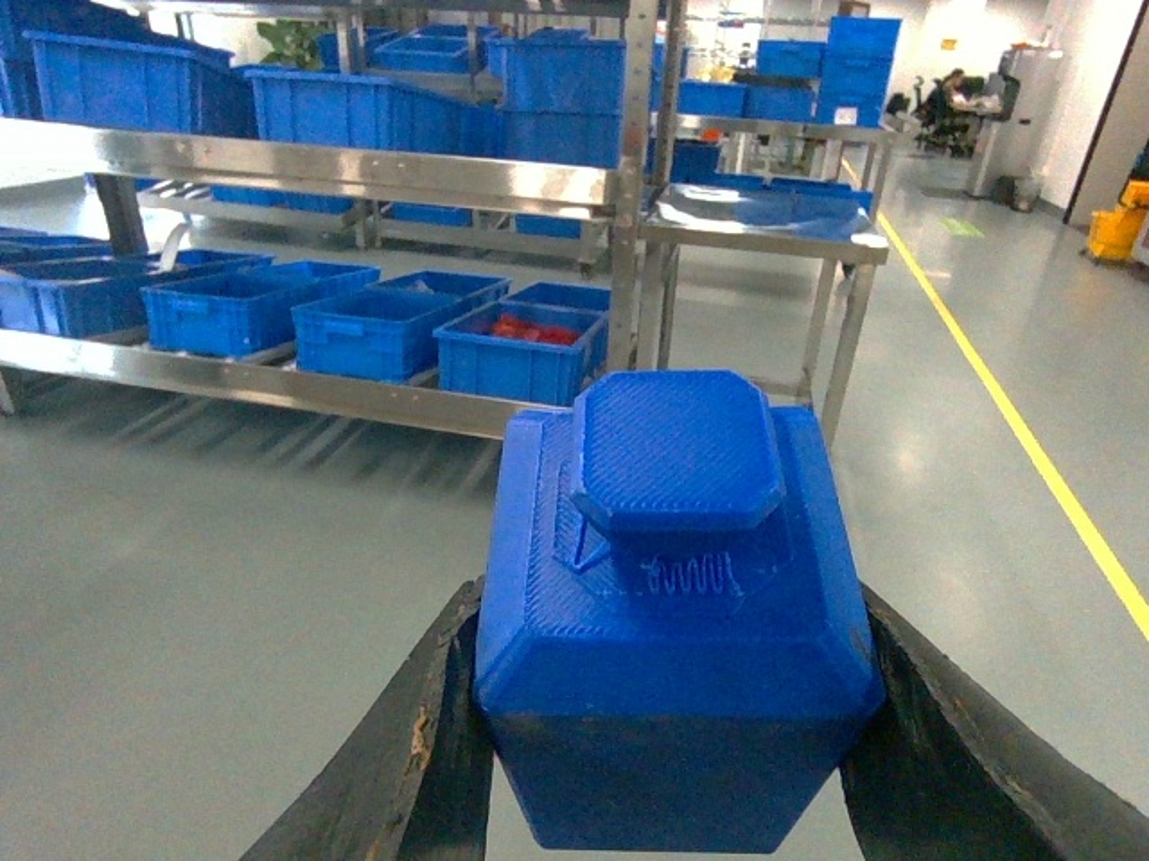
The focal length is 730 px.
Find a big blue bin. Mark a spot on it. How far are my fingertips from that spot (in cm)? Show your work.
Where the fingertips would meet: pixel (653, 610), depth ≈ 10.0 cm
Big blue bin: pixel (679, 680), depth ≈ 7.4 cm
Forward = object depth - fingertip depth = 7.4 - 10.0 = -2.6 cm
Right of the fingertips ≈ 0.0 cm
Down from the fingertips ≈ 0.1 cm
Straight-line distance = √(forward² + right² + down²) = √((-2.6)² + 0.0² + 0.1²) = 2.6 cm
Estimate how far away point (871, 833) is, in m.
0.073
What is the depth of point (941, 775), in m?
0.066
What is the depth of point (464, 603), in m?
0.084
